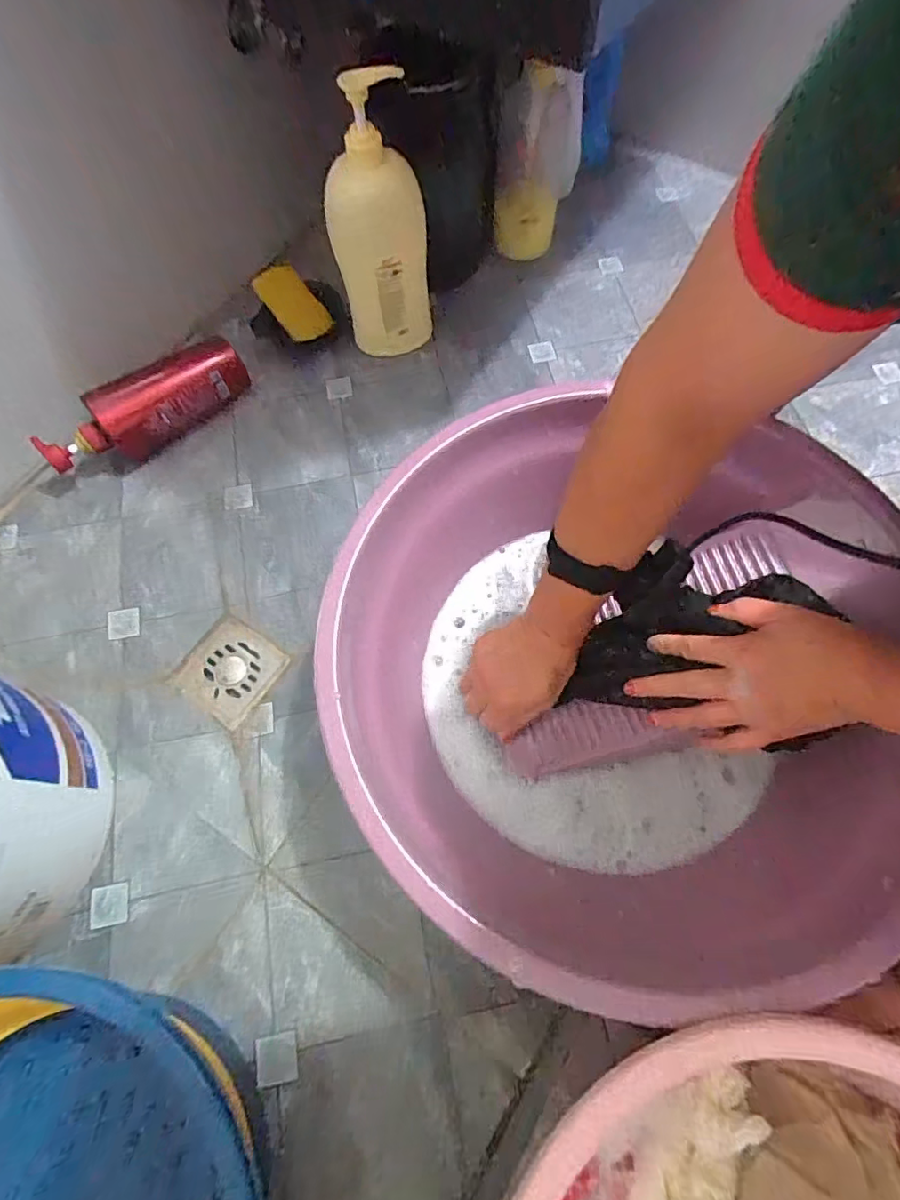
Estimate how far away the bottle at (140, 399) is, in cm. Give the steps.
Edges: (47, 461), (244, 363)
Actual size ≈ 27.6 cm
Apparent size = √((244 − 47)² + (461 − 363)²) = 220 px
Focal length ≈ 530 px
Distance = focal length × actual size / apparent size = 530 × 27.6 / 220 = 66.5 cm
